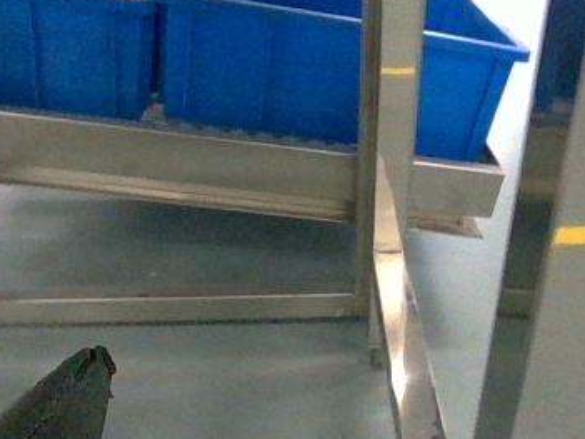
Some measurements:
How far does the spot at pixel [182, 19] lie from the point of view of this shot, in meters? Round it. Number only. 0.83
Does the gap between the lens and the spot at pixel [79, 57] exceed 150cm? no
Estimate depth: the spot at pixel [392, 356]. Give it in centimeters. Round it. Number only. 66
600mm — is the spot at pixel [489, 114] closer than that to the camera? no
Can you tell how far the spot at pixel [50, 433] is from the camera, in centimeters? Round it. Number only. 9
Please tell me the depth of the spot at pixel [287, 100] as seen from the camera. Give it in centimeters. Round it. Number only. 90
